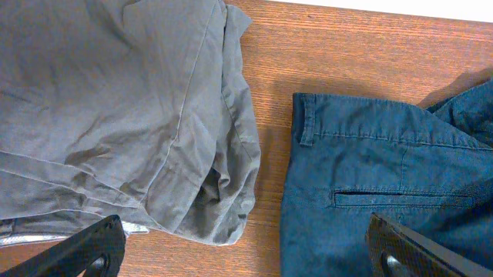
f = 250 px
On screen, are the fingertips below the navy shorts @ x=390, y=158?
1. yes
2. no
1
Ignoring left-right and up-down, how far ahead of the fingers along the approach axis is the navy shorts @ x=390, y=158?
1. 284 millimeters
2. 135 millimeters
2
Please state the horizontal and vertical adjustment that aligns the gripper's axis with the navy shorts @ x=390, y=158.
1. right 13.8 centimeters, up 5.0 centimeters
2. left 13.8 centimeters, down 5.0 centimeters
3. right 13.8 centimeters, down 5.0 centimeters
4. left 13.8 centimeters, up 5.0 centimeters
3
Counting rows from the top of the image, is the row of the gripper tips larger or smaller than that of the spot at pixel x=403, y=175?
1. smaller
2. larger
2
